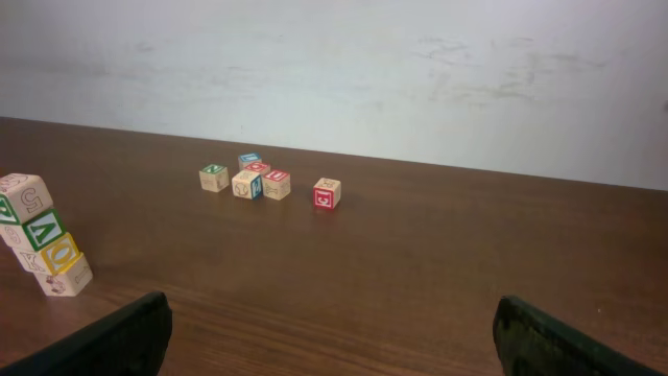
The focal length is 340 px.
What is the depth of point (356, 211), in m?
0.469
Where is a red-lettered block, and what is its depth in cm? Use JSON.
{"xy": [328, 186], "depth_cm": 47.3}
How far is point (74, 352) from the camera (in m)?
0.061
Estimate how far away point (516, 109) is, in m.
0.539
